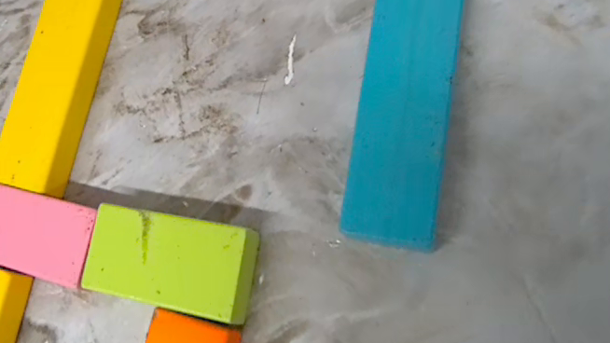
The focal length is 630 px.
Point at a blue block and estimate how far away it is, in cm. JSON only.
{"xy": [414, 39], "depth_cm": 20.8}
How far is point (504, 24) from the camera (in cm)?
21.4
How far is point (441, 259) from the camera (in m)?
0.20
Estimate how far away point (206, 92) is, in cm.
24.7
